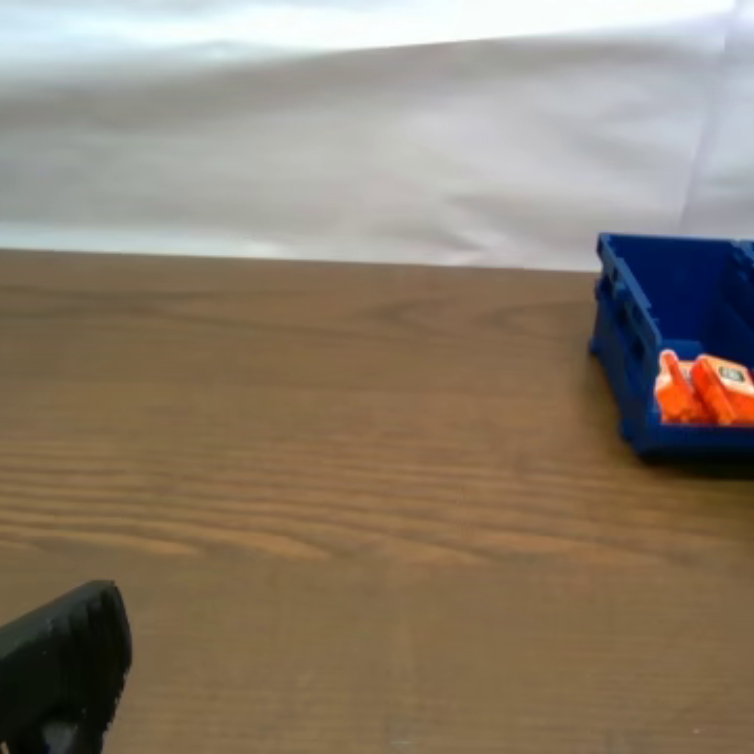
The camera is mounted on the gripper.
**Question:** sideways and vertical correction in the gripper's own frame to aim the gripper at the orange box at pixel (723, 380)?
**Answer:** 14.4cm to the right, 10.1cm down

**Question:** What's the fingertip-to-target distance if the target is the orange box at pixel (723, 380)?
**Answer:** ~33.7cm

